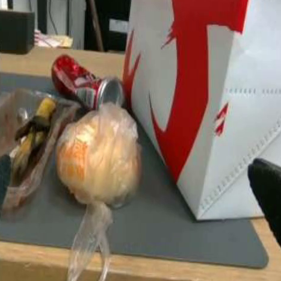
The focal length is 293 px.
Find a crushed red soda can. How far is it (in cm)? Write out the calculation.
Position in the image: (86, 85)
Edge pixels: (51, 69), (124, 104)
Apparent size = √((124 - 51)² + (104 - 69)²) = 81 px
Actual size ≈ 12.6 cm
Distance from the camera = focal length × actual size / apparent size = 293 × 12.6 / 81 = 45.6 cm
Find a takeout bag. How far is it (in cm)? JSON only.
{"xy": [259, 55], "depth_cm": 22.3}
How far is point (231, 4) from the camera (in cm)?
21.5
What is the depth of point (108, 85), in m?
0.420
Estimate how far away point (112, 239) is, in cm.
24.5
